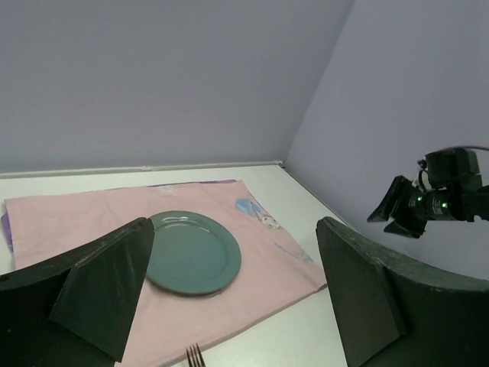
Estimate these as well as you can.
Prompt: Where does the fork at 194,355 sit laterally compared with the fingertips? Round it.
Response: 7 centimetres to the left.

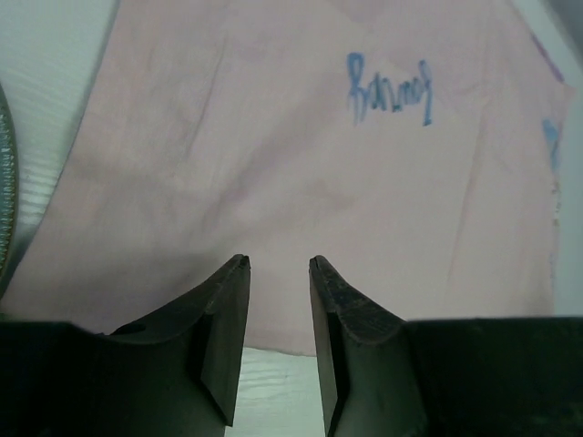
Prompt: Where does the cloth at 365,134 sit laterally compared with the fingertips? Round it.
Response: 6 centimetres to the right.

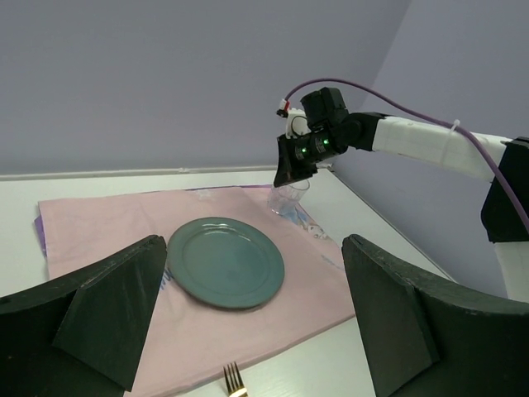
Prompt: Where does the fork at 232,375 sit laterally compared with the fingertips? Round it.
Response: 4 centimetres to the left.

